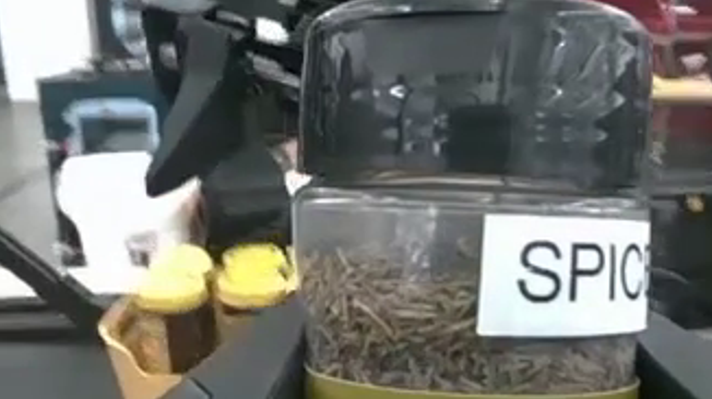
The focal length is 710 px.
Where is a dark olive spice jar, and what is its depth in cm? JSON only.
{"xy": [470, 282], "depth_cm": 7.6}
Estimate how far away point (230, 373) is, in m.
0.074
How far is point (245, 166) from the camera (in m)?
0.633
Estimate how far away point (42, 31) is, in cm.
441.1
